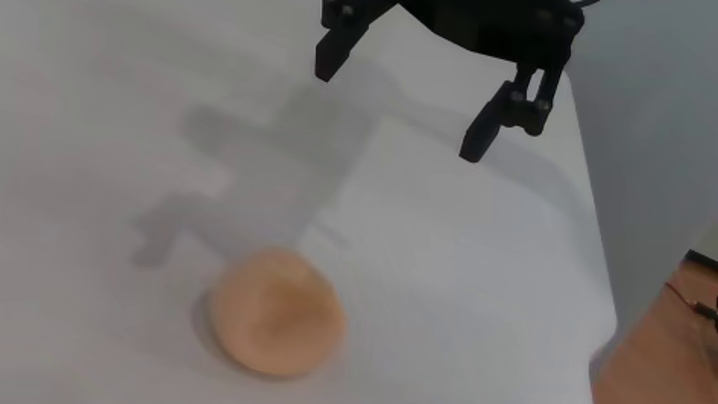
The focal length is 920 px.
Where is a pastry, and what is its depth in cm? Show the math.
Pixel: (275, 312)
Endpoints: (228, 268), (323, 363)
Apparent size = √((323 − 228)² + (363 − 268)²) = 134 px
True size ≈ 7.0 cm
Depth = focal length × true size ÷ apparent size = 920 × 7.0 ÷ 134 = 48.1 cm
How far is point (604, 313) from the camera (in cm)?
56.8
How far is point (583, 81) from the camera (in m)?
0.906
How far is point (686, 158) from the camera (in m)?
0.920
